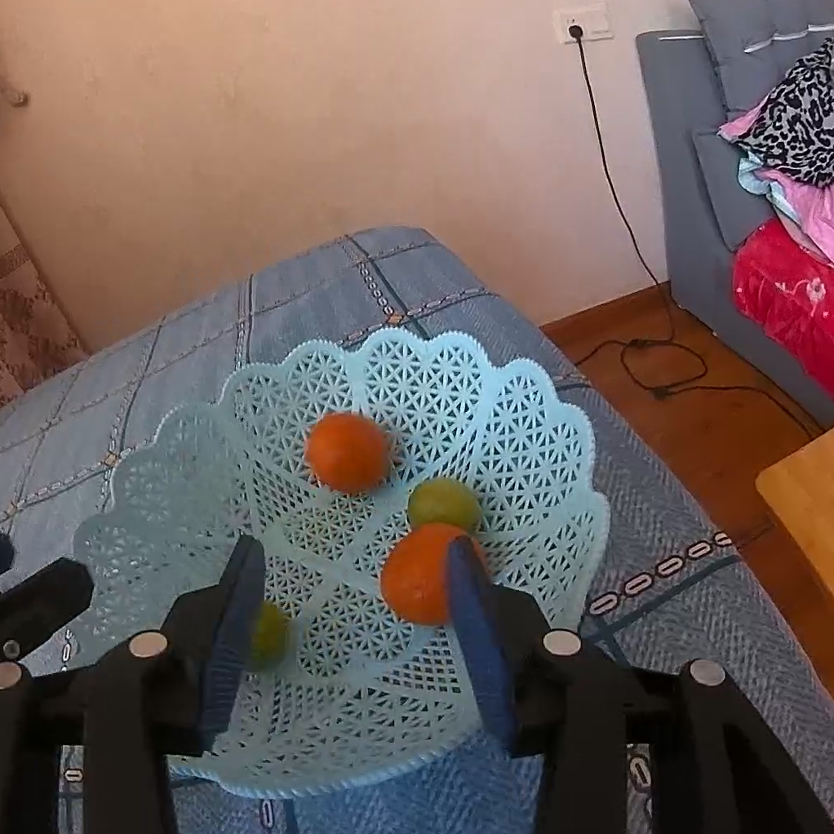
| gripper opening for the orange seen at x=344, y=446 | 3.9 centimeters. |
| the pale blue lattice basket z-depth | 15.9 centimeters. |
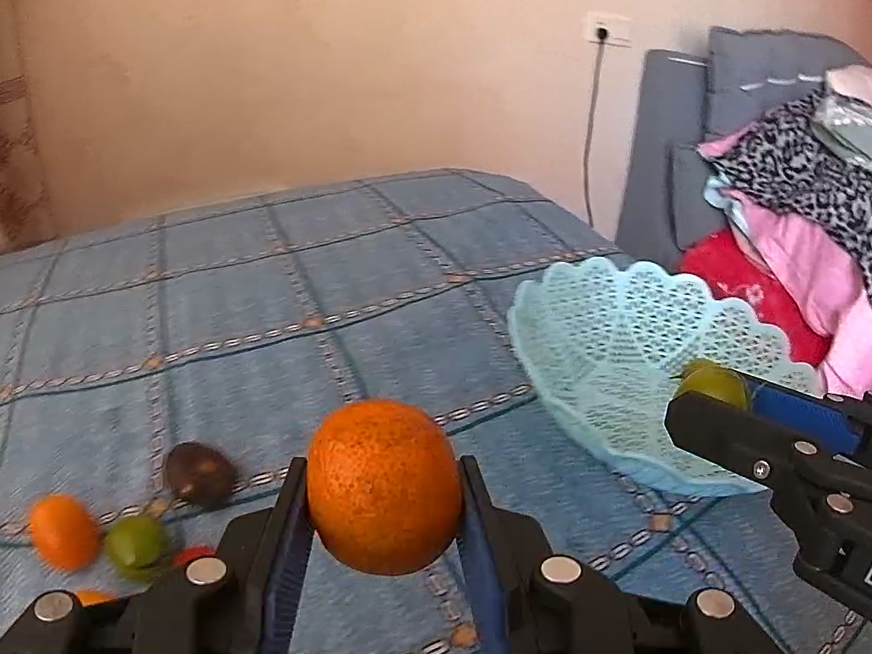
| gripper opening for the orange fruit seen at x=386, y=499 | 3.1 centimeters. |
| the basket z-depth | 35.2 centimeters. |
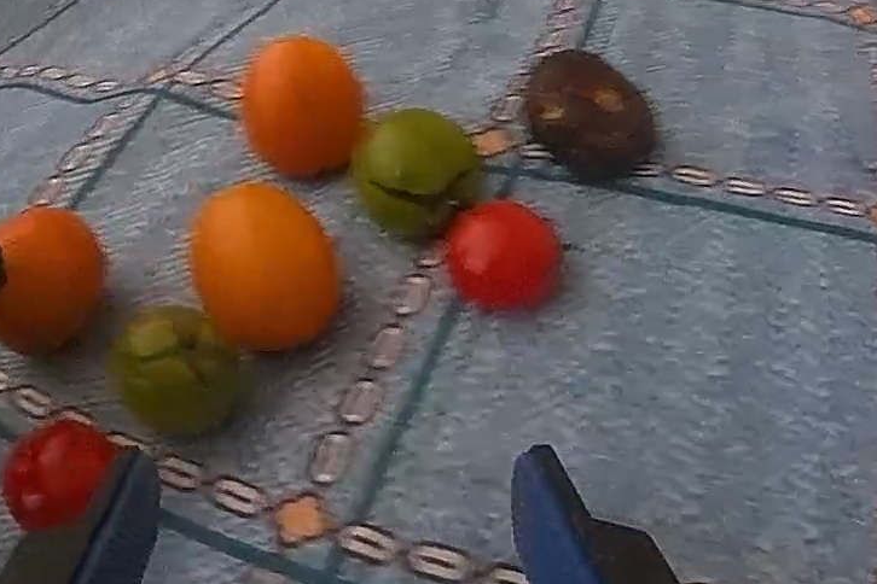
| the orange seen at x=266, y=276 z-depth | 16.8 centimeters. |
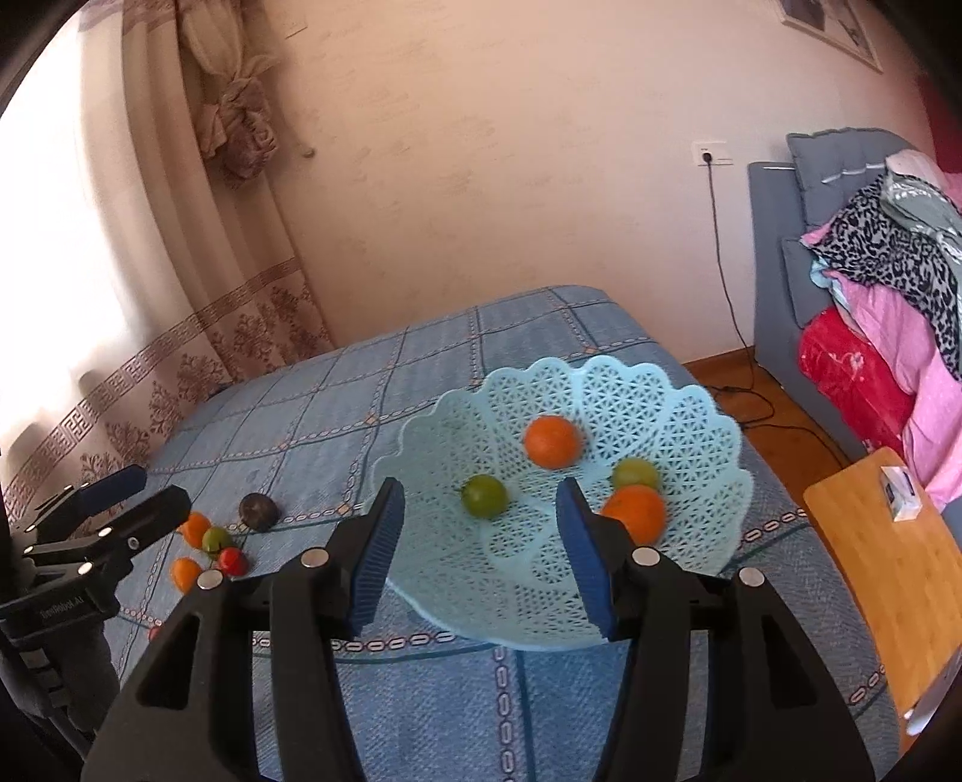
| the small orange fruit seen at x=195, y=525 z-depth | 27.8 centimeters. |
